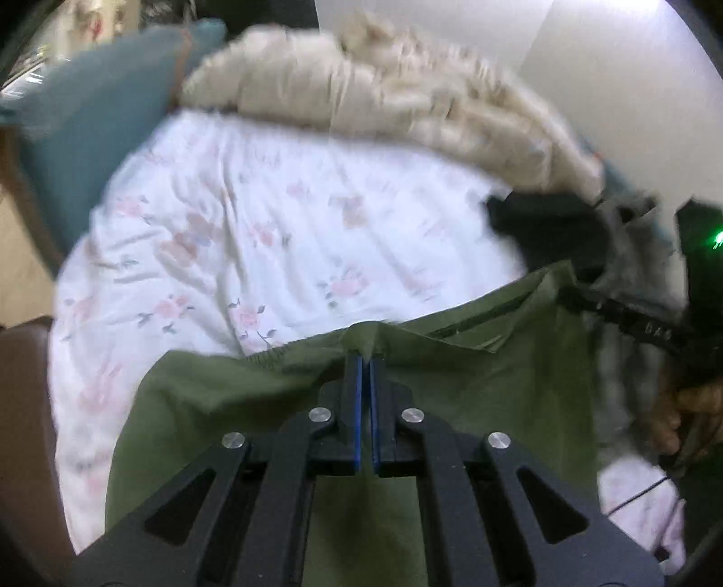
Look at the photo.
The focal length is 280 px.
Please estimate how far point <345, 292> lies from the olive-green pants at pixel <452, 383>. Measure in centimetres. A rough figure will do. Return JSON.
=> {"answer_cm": 15}
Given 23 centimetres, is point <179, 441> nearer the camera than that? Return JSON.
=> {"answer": true}
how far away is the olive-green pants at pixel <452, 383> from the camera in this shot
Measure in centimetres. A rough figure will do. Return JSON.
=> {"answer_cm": 14}
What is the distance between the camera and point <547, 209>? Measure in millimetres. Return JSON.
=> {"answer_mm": 335}
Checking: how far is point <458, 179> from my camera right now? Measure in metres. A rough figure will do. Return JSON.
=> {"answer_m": 0.48}
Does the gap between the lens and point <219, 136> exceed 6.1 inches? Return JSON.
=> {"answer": true}
